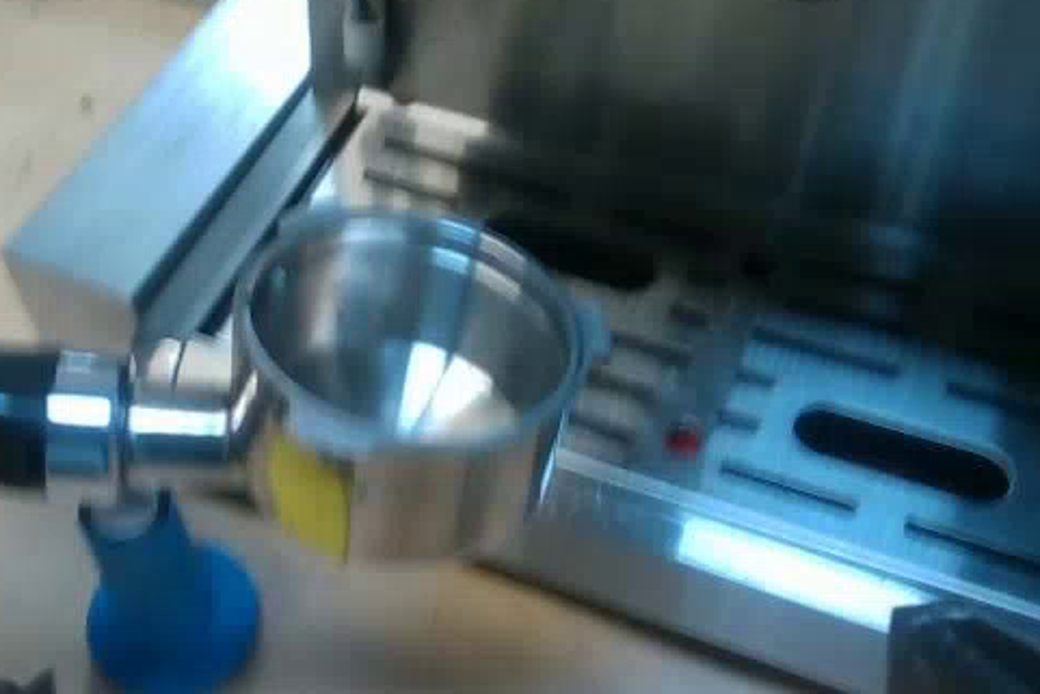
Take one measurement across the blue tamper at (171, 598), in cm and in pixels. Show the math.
Real span ≈ 4.8 cm
Edges: (92, 603), (256, 593)
Span in pixels = √((256 - 92)² + (603 - 593)²) = 164 px
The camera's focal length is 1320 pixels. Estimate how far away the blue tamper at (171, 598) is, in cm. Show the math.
Depth = focal length · real span / span in pixels = 1320 · 4.8 / 164 = 38.6 cm
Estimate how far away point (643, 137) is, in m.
0.41
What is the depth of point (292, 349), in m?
0.25
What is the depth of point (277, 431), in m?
0.22
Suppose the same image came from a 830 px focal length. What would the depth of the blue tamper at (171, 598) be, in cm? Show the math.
Depth = focal length · real span / span in pixels = 830 · 4.8 / 164 = 24.3 cm
